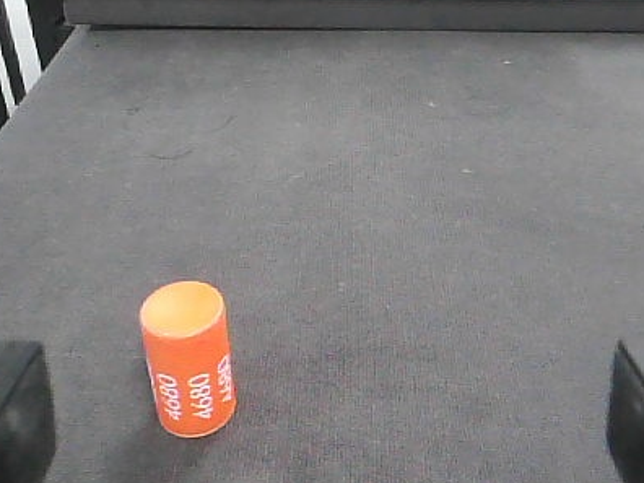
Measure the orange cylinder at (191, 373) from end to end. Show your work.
Physical span ≈ 8.9 cm
Edges: (178, 282), (200, 436)
Span in pixels = √((200 - 178)² + (436 - 282)²) = 156 px
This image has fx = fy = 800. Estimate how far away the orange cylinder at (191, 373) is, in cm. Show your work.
Depth = focal length × physical span / span in pixels = 800 × 8.9 / 156 = 45.6 cm
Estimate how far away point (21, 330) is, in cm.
53.5
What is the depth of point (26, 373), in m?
0.101
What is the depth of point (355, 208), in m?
0.640
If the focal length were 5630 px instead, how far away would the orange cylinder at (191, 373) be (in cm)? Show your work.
Depth = focal length × physical span / span in pixels = 5630 × 8.9 / 156 = 321.2 cm
